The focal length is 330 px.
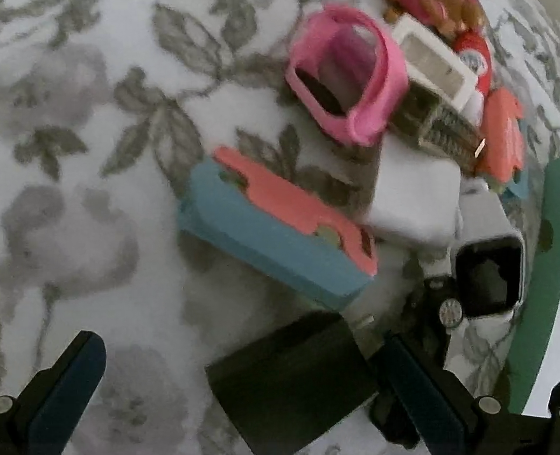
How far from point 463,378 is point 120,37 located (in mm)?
304

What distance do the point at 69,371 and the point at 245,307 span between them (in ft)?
0.30

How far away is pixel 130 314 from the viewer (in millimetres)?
139

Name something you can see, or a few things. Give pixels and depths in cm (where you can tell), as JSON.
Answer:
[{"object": "floral cloth", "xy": [29, 140], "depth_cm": 13.5}, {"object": "tray", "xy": [557, 247]}]

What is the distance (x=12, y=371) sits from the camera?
0.384ft

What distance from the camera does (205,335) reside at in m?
0.15

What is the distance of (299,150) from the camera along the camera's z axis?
0.17 meters

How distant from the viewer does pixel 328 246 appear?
12.5cm

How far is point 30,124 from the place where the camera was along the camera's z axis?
13.6 centimetres

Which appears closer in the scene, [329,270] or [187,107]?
[329,270]

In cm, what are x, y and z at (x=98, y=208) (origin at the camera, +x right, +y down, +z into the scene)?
(-8.6, -1.0, 14.2)

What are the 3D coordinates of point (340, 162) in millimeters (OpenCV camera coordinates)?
(33, -35, 176)

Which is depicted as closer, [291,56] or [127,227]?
[127,227]

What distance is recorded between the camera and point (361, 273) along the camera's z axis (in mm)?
128

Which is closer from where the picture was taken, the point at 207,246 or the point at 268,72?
the point at 207,246

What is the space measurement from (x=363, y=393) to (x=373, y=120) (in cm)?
12.1

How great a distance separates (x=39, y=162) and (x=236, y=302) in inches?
4.95

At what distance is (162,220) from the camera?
149mm
